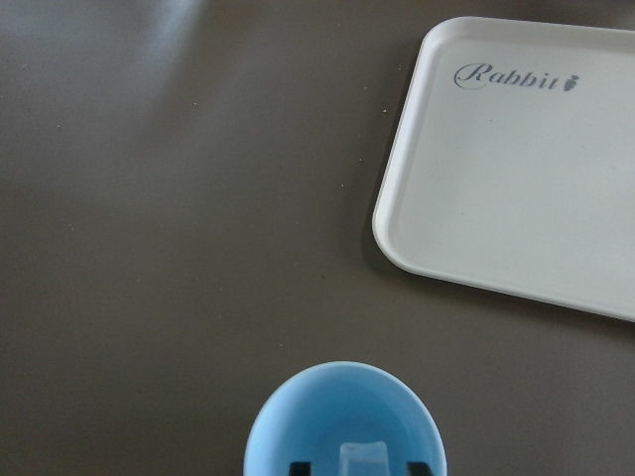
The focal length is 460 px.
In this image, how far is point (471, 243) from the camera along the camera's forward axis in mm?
290

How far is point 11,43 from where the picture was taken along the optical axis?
44.8 centimetres

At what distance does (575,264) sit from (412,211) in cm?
10.3

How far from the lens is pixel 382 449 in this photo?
0.233 meters

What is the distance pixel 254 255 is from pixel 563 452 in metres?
0.209

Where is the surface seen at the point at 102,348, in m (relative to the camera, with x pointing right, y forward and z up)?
(-0.139, 0.295, -0.072)

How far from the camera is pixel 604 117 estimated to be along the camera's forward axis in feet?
1.040

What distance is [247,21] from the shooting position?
413mm

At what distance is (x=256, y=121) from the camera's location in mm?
361

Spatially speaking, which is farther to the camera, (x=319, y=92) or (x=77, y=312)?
(x=319, y=92)

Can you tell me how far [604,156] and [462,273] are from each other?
0.423 feet

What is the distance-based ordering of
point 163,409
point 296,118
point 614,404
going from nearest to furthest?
point 614,404 < point 163,409 < point 296,118

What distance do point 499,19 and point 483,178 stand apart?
0.507ft

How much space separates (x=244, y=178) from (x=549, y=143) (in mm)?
215

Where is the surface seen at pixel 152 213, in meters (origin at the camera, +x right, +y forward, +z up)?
(-0.122, 0.336, 0.017)

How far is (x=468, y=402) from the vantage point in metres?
0.252

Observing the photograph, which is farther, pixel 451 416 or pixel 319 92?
pixel 319 92

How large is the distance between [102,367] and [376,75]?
0.946ft

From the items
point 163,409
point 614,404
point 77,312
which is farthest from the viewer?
point 77,312

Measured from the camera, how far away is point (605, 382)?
0.247 m

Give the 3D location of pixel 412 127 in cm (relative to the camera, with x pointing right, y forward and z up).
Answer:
(6.8, 33.4, 7.9)

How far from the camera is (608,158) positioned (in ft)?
0.996

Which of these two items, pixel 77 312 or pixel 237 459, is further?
pixel 77 312
